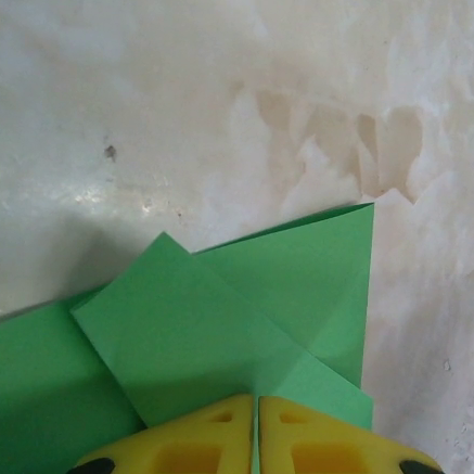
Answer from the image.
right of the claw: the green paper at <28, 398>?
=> No.
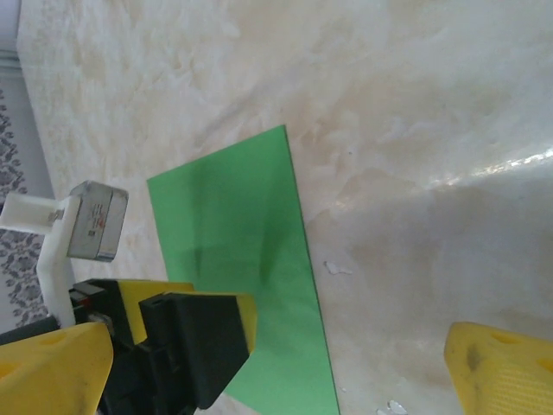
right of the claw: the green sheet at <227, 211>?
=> No.
